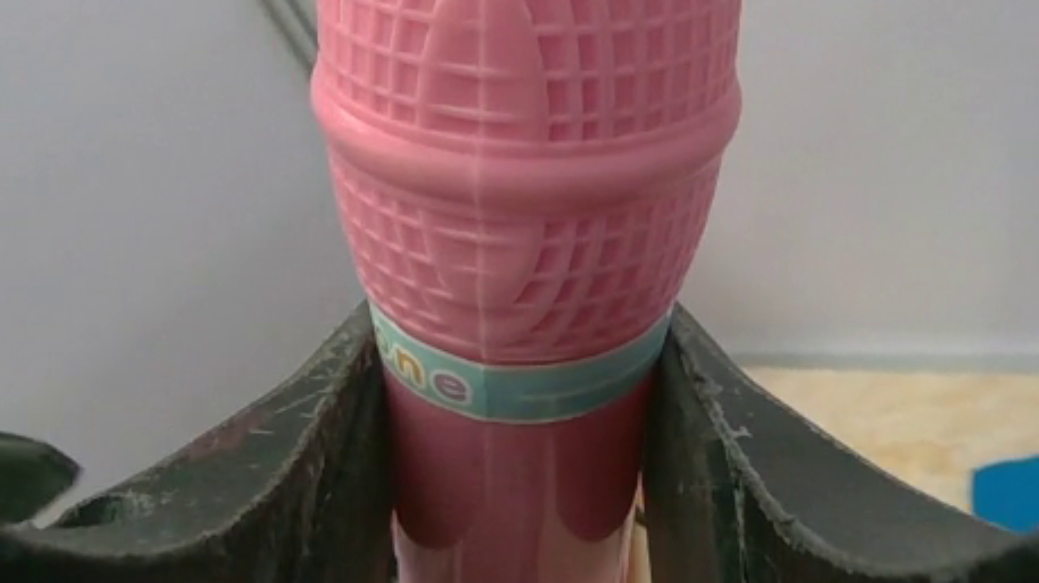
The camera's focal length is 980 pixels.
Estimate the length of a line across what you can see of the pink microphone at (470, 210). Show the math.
True span: about 3.8 cm
Edges: (341, 208), (706, 214)
Apparent span = sqrt((706 - 341)^2 + (214 - 208)^2) = 365 px
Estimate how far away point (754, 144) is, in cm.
73.7
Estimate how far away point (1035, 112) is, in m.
0.601
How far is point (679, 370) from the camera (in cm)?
11.2
